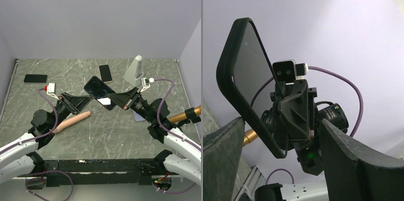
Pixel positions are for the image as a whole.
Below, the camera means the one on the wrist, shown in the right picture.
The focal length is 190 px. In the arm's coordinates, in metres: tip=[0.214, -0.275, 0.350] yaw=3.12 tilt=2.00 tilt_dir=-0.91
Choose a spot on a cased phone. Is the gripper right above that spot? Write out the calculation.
Cased phone: pixel (249, 77)
Spot straight below the gripper: (266, 131)
Offset right in the image ≈ -0.042 m
Offset up in the image ≈ -0.014 m (measured in the arm's xy plane; from this camera angle, the point appears above the landing spot)
Image right, in the arm's axes = (cos(yaw), sin(yaw)) = (cos(3.12), sin(3.12)) = (-1.000, 0.022)
Image up, in the arm's axes = (-sin(yaw), cos(yaw)) = (-0.022, -1.000)
Move = offset right × image right + offset up × image up = -0.042 × (-1.000, 0.022) + (-0.014) × (-0.022, -1.000) = (0.042, 0.013) m
New position = tip + move = (0.214, -0.275) + (0.042, 0.013) = (0.256, -0.262) m
Distance to move = √(0.042² + 0.013²) = 0.044 m
Lined up (within 0.02 m)? 0.044 ≥ 0.02, so no
